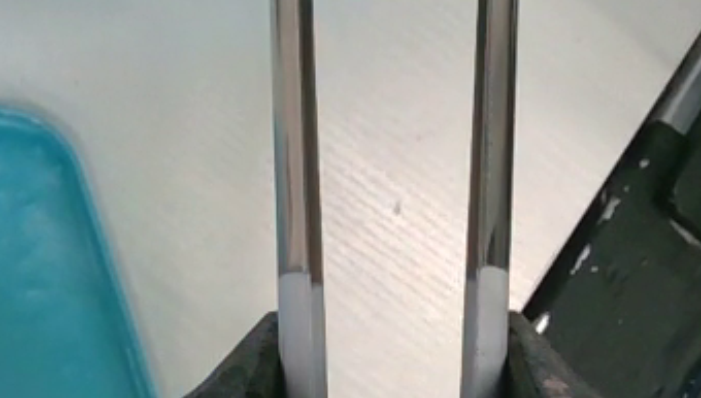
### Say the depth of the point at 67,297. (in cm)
25.4 cm

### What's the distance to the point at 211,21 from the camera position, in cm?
26.8 cm

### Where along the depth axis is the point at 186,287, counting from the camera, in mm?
262 mm

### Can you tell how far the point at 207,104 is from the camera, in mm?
266 mm

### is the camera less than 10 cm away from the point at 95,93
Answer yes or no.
no

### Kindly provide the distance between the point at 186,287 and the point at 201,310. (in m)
0.008 m

